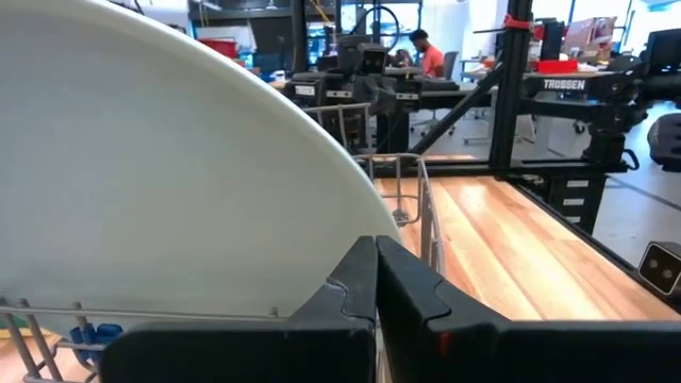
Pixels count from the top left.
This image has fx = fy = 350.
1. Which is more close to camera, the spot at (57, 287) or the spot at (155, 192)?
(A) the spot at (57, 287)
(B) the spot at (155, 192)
(B) the spot at (155, 192)
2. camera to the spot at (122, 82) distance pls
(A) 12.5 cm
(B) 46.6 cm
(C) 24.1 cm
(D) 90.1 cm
(A) 12.5 cm
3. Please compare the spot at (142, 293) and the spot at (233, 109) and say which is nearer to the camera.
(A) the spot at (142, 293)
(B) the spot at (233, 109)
(B) the spot at (233, 109)
